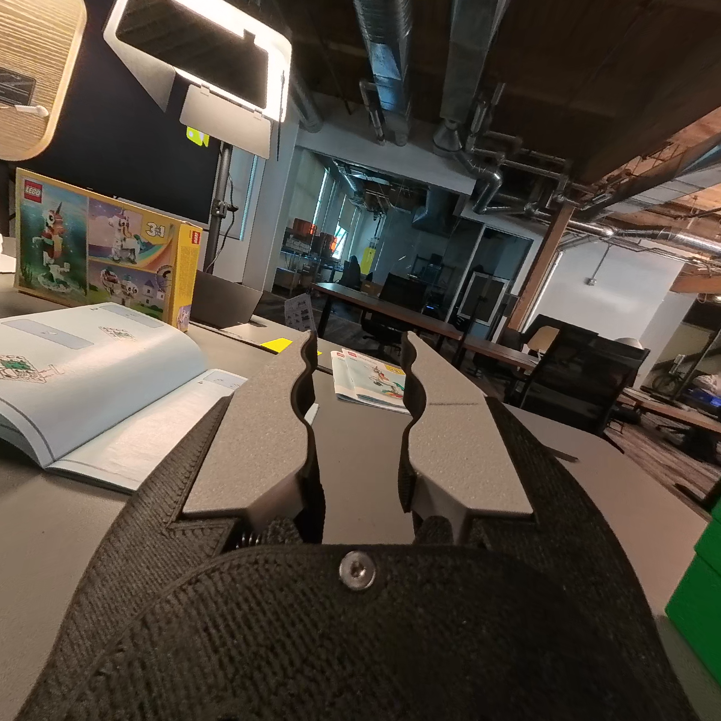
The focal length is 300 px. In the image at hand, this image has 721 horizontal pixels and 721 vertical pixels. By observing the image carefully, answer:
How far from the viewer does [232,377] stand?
0.326 metres

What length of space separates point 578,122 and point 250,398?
5.001 metres

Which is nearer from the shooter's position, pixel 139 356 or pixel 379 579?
pixel 379 579

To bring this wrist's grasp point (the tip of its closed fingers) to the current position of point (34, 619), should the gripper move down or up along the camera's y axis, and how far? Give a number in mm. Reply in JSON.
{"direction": "down", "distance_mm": 109}

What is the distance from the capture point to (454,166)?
174.13 inches

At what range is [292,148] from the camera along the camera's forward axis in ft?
15.452

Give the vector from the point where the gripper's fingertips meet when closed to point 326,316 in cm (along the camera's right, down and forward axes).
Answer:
(-29.9, -37.7, 254.4)

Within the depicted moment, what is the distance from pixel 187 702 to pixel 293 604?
0.60 inches

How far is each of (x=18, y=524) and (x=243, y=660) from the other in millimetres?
176

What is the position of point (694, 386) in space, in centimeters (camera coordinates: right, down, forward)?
(413.5, 32.3, 374.1)

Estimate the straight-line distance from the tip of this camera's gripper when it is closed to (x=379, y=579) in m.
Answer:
0.115

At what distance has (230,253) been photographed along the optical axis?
186.74 inches

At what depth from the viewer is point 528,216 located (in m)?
4.922

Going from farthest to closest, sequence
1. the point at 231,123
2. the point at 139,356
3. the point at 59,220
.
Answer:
the point at 231,123 > the point at 59,220 > the point at 139,356

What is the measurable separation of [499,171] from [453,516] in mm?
5197

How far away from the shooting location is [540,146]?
404.0cm

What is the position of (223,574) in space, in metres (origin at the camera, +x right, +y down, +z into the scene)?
(-0.023, 0.035, 0.050)

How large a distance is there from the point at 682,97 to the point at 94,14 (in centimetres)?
390.5

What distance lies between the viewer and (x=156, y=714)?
3.7 cm

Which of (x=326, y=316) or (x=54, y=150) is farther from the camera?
(x=326, y=316)

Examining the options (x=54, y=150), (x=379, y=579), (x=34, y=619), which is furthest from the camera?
(x=54, y=150)

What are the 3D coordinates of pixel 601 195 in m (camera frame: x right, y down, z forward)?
(3.030, -2.080, 3.804)

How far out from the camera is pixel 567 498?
0.065 m

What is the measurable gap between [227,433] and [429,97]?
16.367 feet

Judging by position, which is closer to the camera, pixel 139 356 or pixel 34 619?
pixel 34 619

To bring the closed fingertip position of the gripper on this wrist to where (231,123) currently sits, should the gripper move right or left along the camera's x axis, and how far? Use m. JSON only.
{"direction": "left", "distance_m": 0.268}

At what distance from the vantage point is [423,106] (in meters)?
3.954
